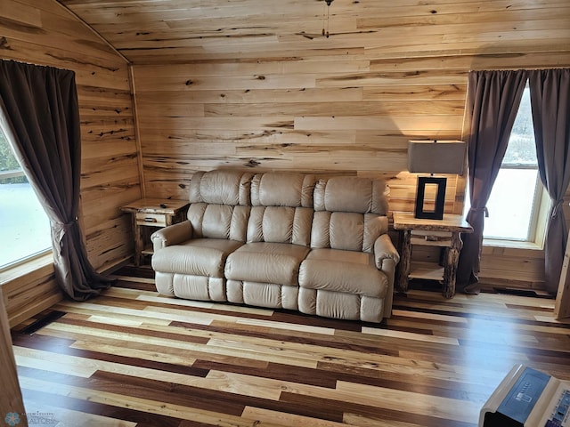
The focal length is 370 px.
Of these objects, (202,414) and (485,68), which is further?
(485,68)

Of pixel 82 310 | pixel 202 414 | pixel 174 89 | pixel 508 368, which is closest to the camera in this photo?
pixel 202 414

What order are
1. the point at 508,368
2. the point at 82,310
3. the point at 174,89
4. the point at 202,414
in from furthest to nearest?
the point at 174,89 → the point at 82,310 → the point at 508,368 → the point at 202,414

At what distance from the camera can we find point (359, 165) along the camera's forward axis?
369 cm

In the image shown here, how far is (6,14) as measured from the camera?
2588 millimetres

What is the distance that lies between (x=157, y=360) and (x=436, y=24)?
10.7ft

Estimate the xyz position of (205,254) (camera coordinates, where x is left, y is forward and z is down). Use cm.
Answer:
(67, 307, 35)

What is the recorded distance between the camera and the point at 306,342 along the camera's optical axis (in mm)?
2629

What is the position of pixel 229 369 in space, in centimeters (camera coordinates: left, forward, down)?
(36, 234, 100)

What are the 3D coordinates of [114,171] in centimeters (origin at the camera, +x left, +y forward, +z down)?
(177, 380, -44)

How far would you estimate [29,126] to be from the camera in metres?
2.70

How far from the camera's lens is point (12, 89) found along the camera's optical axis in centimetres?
256

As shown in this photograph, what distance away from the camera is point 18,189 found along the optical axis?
9.57ft

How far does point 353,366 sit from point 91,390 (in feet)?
5.22

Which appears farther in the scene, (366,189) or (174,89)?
(174,89)

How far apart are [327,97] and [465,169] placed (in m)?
1.48

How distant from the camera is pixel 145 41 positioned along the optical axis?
3557 mm

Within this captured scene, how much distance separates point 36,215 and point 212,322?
176 cm

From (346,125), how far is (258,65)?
3.49 ft

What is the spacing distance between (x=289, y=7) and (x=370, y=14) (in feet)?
2.09

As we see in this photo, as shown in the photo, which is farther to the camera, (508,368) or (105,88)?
(105,88)

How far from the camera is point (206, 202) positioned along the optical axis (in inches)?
147

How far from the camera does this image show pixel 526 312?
3053mm
